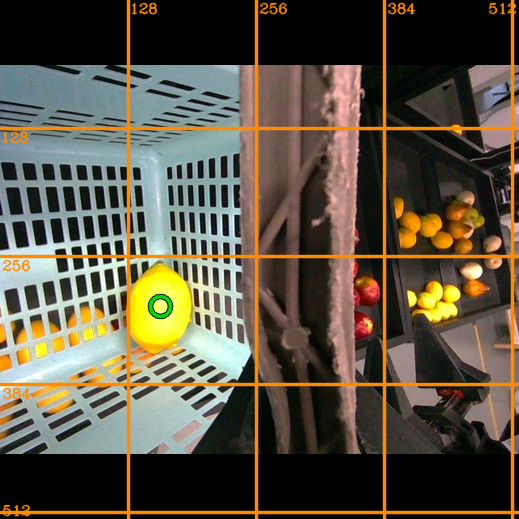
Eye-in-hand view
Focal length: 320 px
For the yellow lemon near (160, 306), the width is 2.8 in.
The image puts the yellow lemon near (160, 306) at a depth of 12.6 in.
